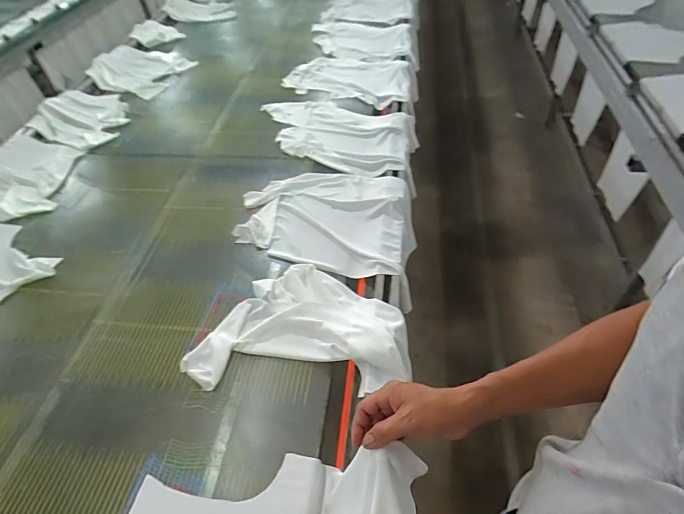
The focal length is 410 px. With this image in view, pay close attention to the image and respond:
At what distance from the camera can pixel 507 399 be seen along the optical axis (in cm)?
44.7

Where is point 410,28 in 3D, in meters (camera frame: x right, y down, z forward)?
(0.293, -0.972, 1.865)

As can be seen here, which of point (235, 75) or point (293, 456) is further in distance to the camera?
point (235, 75)

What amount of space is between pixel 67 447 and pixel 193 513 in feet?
0.909

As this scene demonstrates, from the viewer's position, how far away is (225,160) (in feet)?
4.263

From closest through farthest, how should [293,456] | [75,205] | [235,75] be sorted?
[293,456]
[75,205]
[235,75]

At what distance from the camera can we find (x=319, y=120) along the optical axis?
141.6cm

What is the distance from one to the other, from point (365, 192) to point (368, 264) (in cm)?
26.1

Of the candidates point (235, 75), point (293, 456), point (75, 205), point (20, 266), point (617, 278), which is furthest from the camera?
point (617, 278)

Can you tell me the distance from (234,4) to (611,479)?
248.4cm

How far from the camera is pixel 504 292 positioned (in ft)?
6.144

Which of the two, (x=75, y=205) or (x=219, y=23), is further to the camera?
(x=219, y=23)

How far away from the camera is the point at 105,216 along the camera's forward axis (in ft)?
3.763

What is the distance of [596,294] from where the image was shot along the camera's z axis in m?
1.837

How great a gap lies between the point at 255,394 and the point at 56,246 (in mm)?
732

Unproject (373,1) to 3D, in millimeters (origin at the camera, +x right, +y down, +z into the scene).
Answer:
(149, -1186, 2040)

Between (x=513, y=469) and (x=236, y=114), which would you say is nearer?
(x=513, y=469)

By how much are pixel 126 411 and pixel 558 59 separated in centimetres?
270.6

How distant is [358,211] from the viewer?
42.80 inches

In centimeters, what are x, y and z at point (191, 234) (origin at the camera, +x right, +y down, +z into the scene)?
(-40.0, -5.6, 110.1)

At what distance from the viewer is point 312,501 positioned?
2.043 ft

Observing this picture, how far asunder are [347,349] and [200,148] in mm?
866

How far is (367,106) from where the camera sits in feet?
4.878
